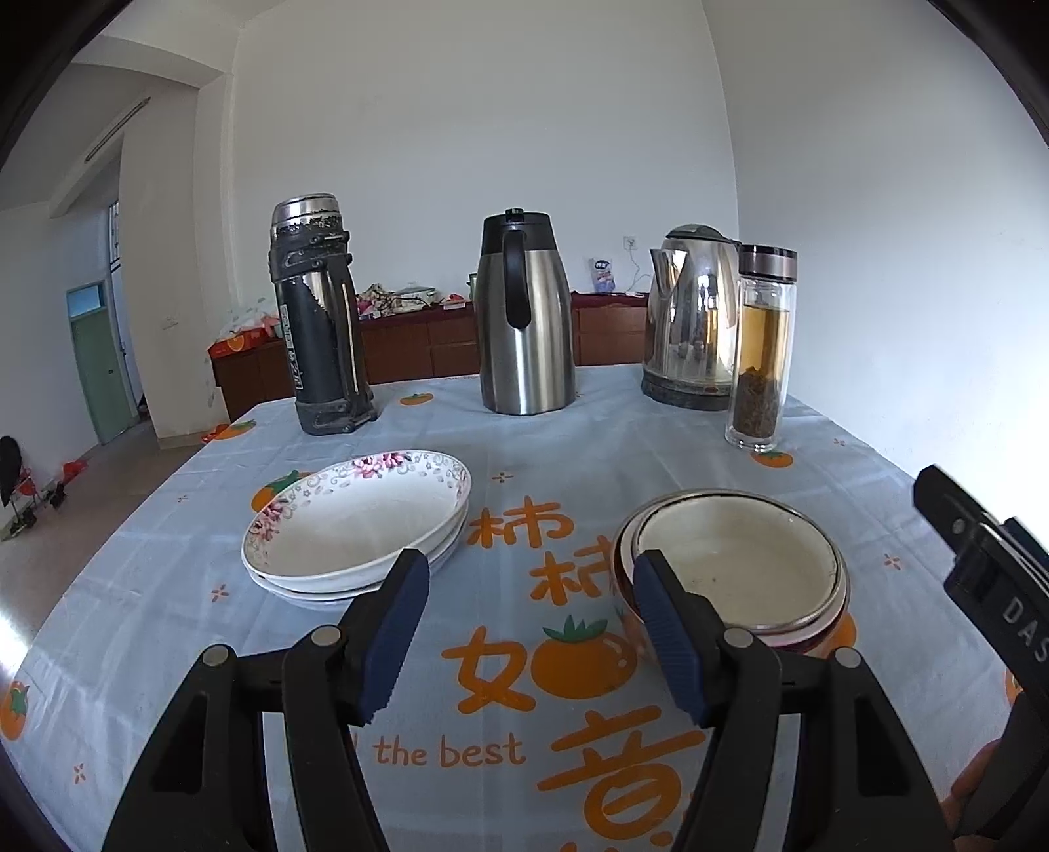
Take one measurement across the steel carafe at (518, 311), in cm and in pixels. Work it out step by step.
Real size ≈ 12.0 cm
Edge pixels: (475, 314), (570, 308)
Size in pixels = √((570 − 475)² + (314 − 308)²) = 95 px
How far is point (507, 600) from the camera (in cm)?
23.9
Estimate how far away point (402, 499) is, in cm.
31.9
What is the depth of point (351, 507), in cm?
31.2
